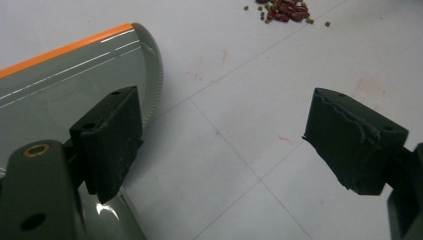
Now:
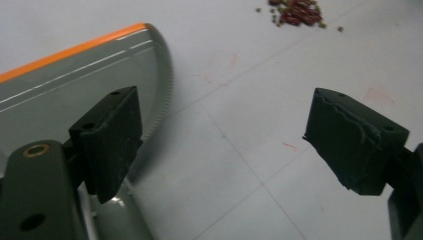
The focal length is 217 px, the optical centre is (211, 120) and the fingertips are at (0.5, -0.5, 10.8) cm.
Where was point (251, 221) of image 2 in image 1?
[251, 218]
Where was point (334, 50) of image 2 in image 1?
[323, 44]
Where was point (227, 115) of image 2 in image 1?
[220, 111]
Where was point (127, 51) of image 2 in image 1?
[113, 52]
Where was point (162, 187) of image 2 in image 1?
[155, 188]
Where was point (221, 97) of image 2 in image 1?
[213, 94]
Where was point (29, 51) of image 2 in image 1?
[7, 55]
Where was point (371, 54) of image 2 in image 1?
[359, 47]
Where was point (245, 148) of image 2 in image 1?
[240, 144]
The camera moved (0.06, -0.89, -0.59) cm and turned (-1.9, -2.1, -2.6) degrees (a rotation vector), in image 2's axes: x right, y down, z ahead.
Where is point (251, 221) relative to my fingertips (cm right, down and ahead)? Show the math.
Same point in image 1: (251, 218)
Lens distortion: small
With the camera's turn undone = (251, 218) rotated by (1.9, 2.1, 2.6) degrees = (254, 212)
Disparity in y = 212 - 221 = -9 px, too small to triangulate
Depth ≈ 15.8 cm
Right of the camera = (x - centre x) × depth / focal length = (251 - 211) × 15.8 / 217 = 2.9 cm
Down from the camera = (y - centre y) × depth / focal length = (221 - 120) × 15.8 / 217 = 7.4 cm
Offset = (right, down, depth) - fingertips = (2.9, 7.4, 15.8) - (0.5, -0.5, 10.8) = (2.4, 7.9, 5.0) cm
Between the fingers? no
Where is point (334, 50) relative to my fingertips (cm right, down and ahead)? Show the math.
Same point in image 1: (323, 44)
Lens distortion: small
With the camera's turn undone = (323, 44) rotated by (1.9, 2.1, 2.6) degrees = (338, 40)
Disparity in y = 40 - 50 = -10 px
Pixels from centre = 40 - 120 = -80 px
Depth = (focal length × move down - pixels from centre × move ahead) / disparity = (217 × (-0.89) - (-80) × (-0.59)) / (-10) = (-193.13 - 47.2) / (-10) = -240.33 / (-10) = 24.0 cm
Right of the camera = (x - centre x) × depth / focal length = (334 - 211) × 24.0 / 217 = 13.6 cm
Down from the camera = (y - centre y) × depth / focal length = (50 - 120) × 24.0 / 217 = -7.7 cm
Offset = (right, down, depth) - fingertips = (13.6, -7.7, 24.0) - (0.5, -0.5, 10.8) = (13.1, -7.2, 13.2) cm
Between the fingers? no
